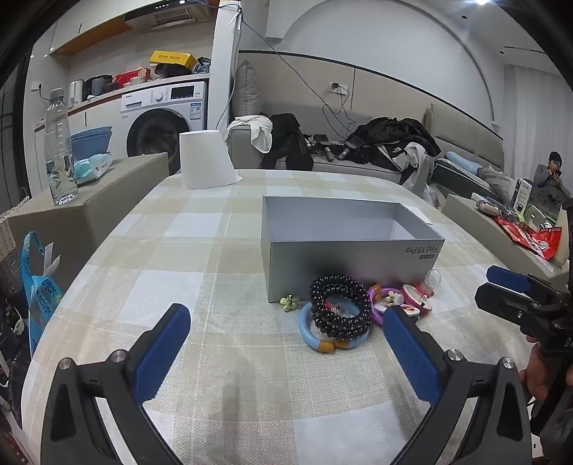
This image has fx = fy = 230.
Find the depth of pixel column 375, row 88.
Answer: 166.0 centimeters
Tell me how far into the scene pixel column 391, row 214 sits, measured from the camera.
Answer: 28.7 centimeters
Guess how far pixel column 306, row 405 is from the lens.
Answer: 11.2 centimeters
